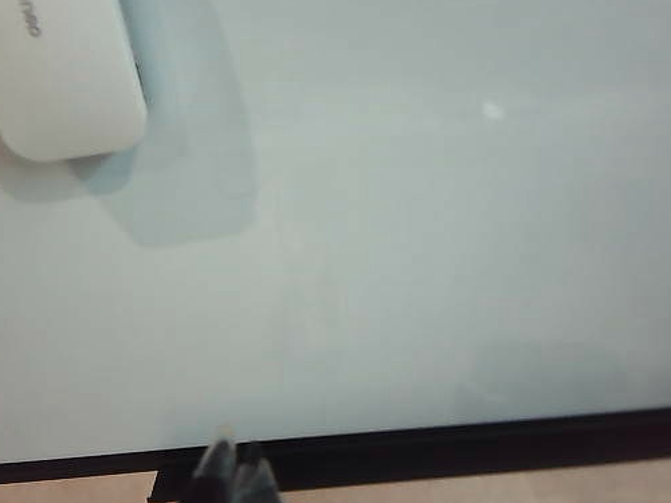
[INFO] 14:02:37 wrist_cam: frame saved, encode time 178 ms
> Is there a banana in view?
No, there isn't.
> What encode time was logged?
178 ms
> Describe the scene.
A pale, slightly glossy surface fills most of the view, with a dark edge along the bottom and a strip of beige beyond it. A white object with rounded corners sits at the upper left and casts soft shadows. Blurry dark gripper tips show at the bottom.
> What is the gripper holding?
The gripper doesn't appear to be holding anything.
> 14 in forward along the gripper axis — would that still leave it short of the white rounded case at pixel (34, 27)?
no
> lateral/vertical alignment correction for the white rounded case at pixel (34, 27)
Report lengths in inches.
The move is 3.5 in left and 1.3 in up.
